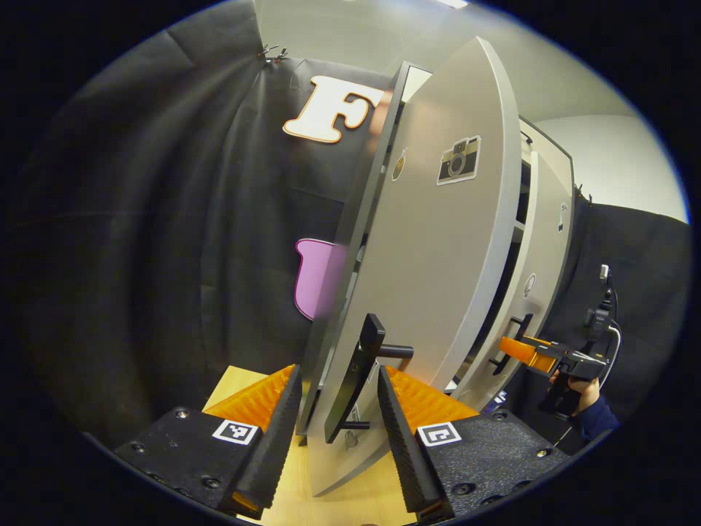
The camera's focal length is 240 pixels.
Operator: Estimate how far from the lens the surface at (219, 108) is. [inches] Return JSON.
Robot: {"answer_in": 19.1}
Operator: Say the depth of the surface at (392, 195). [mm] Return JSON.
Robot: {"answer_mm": 269}
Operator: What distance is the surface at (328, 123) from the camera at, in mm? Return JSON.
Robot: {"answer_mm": 646}
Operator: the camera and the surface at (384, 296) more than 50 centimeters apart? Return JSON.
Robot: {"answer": false}
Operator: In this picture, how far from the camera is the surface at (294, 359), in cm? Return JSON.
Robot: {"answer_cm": 70.4}
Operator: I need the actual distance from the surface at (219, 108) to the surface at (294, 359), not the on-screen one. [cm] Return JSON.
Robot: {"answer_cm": 96.8}
